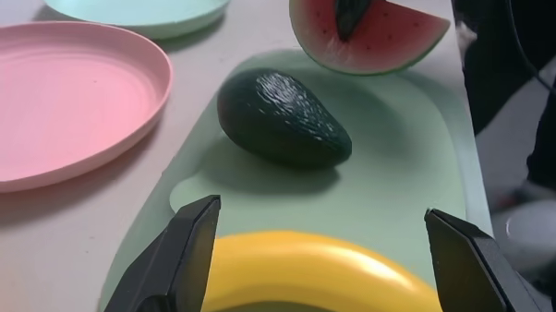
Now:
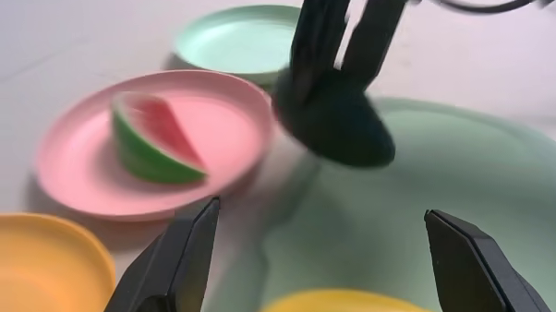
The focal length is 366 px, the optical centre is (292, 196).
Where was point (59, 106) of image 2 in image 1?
out of view
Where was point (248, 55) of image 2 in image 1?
[139, 11]
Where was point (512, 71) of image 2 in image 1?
hidden
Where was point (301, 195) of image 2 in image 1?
[210, 150]
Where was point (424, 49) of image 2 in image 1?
hidden
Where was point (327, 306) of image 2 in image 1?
[245, 249]
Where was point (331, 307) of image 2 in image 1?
[249, 250]
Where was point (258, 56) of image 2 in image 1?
[149, 12]
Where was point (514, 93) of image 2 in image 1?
hidden
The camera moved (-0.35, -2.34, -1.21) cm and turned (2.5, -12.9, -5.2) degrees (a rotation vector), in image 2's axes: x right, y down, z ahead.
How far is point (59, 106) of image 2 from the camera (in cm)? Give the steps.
Match in image 1: out of view, so can't triangulate
Estimated depth ~ 38.0 cm
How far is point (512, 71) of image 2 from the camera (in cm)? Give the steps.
Match in image 1: hidden, so can't triangulate
Estimated depth ~ 41.5 cm
